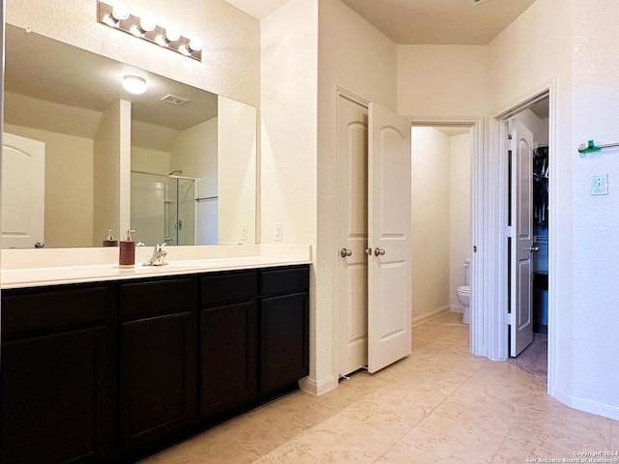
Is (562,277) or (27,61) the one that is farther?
(562,277)

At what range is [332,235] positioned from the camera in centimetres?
257

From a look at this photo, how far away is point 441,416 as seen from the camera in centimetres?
213

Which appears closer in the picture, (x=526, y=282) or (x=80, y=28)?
(x=80, y=28)

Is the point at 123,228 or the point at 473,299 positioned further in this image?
the point at 473,299

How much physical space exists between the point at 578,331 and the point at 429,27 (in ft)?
8.05

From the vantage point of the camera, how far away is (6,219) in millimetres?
1735

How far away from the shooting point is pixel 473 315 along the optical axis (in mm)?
3219

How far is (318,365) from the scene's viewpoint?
8.08 feet

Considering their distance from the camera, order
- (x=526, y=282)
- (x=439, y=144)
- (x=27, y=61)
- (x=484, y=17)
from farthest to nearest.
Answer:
(x=439, y=144) → (x=526, y=282) → (x=484, y=17) → (x=27, y=61)

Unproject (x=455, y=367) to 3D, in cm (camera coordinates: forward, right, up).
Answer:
(291, 114, -107)

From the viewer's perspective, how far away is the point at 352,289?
2783mm

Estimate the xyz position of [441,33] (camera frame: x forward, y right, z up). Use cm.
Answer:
(306, 109, 164)

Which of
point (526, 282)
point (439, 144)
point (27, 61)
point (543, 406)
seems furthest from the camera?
point (439, 144)

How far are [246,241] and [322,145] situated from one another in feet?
2.92

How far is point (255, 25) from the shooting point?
2789 millimetres

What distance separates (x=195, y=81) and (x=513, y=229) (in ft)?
8.98

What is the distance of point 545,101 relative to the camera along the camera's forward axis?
3842mm

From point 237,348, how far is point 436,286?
132 inches

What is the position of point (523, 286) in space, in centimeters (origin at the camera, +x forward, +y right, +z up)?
(334, 193, -49)

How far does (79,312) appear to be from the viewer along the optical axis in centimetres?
148

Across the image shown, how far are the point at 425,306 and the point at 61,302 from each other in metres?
3.90

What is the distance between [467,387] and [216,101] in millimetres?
2630
